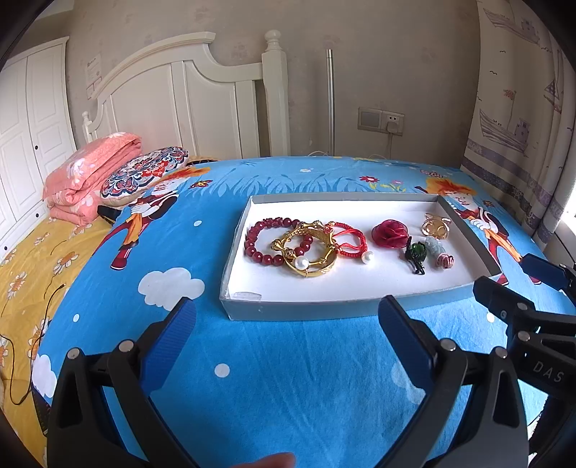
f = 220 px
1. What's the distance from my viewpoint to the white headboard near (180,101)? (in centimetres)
about 77.1cm
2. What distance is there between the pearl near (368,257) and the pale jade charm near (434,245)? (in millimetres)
about 89mm
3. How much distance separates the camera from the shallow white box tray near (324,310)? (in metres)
about 0.168m
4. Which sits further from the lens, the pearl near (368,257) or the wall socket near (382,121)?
the wall socket
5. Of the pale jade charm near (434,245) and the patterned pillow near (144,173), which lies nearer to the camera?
the pale jade charm
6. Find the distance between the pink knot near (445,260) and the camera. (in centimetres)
about 19.9cm
